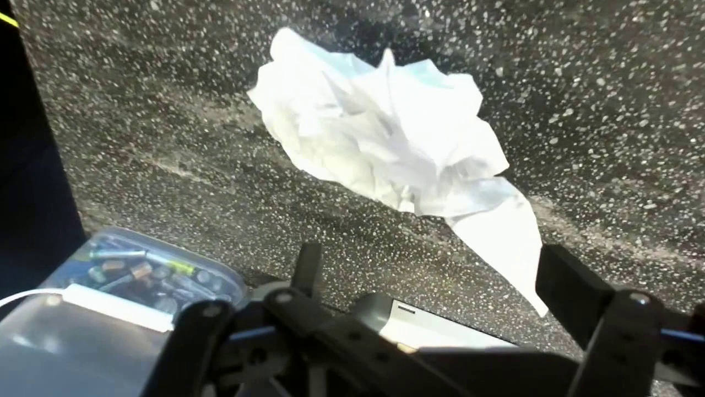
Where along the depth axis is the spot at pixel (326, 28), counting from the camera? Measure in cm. about 19.4cm
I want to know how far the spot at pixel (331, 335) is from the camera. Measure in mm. about 91mm
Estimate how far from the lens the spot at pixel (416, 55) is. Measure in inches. about 7.6in
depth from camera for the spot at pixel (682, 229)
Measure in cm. about 22.5cm
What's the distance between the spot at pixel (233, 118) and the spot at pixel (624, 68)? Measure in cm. about 20.3cm
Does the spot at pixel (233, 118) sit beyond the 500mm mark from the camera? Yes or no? no
